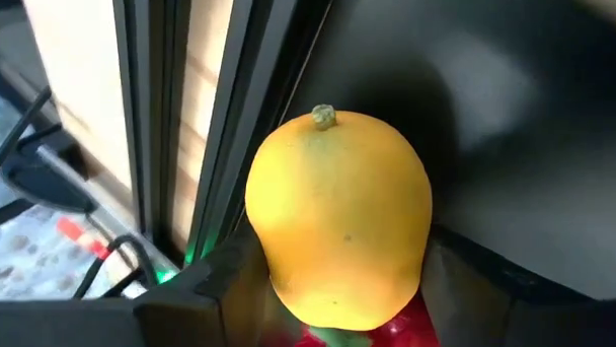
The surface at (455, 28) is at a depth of 0.085 m.
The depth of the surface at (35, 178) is 0.295 m.
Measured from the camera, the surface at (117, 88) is 0.197 m away.
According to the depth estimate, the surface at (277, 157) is 0.085 m from the camera.
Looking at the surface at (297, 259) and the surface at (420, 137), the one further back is the surface at (420, 137).
